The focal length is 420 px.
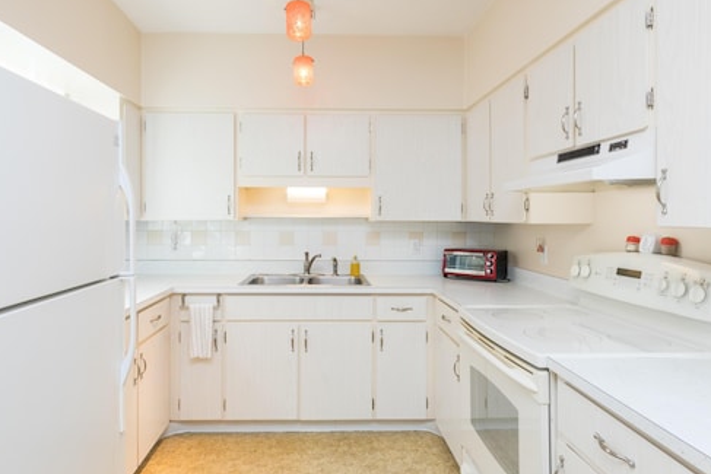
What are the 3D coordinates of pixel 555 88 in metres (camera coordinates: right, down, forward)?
(0.85, -0.64, 1.82)

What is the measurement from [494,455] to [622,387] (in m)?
0.80

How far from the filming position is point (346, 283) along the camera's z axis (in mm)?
3058

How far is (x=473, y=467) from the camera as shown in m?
1.94

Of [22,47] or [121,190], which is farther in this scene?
[22,47]

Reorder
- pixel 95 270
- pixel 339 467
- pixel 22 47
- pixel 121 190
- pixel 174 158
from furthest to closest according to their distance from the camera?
pixel 174 158 > pixel 339 467 > pixel 22 47 > pixel 121 190 > pixel 95 270

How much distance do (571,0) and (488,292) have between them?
1.47 metres

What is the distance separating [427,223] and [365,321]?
0.97m

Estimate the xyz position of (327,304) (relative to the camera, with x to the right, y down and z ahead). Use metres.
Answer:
(-0.18, 0.41, 2.58)

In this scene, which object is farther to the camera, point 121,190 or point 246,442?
point 246,442

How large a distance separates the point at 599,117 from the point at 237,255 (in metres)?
2.39

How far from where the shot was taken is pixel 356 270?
3068 millimetres

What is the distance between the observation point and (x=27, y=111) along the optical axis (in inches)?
34.1

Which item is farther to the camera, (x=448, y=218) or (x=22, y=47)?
(x=448, y=218)

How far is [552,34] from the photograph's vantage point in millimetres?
1830

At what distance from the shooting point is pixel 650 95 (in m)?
1.28

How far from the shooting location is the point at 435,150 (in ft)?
9.57

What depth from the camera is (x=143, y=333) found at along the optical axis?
2119 mm

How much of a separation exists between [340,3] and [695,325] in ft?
7.39

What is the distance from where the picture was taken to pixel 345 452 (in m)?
2.40

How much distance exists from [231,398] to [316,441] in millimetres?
572

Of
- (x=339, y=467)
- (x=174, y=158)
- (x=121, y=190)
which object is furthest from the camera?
(x=174, y=158)

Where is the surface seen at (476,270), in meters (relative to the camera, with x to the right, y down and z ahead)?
(0.81, 0.22, 2.86)
